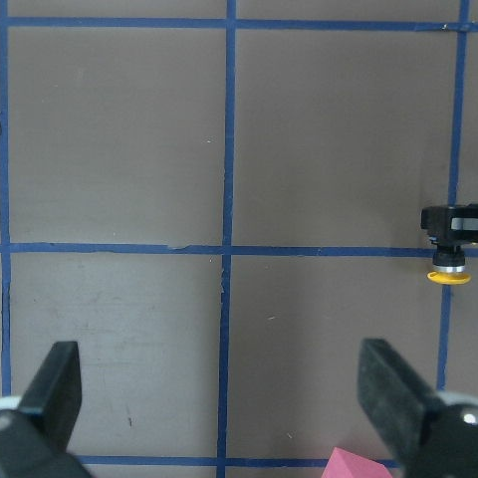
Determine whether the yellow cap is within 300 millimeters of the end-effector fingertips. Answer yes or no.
No
